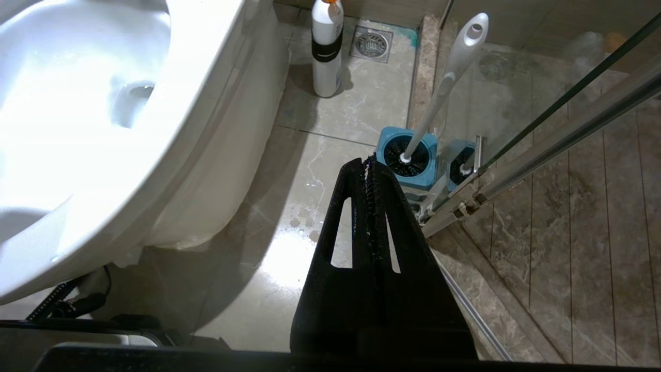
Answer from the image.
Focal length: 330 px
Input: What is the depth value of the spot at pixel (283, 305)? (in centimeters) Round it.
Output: about 65 cm
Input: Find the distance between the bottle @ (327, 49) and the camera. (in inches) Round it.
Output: about 26 in
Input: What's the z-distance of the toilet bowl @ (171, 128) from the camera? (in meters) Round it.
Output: about 0.32 m
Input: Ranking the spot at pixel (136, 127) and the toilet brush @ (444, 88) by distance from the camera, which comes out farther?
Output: the toilet brush @ (444, 88)
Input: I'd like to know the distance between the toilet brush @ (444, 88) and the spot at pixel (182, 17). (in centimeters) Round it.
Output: about 30 cm
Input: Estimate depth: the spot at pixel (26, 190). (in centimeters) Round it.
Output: about 43 cm
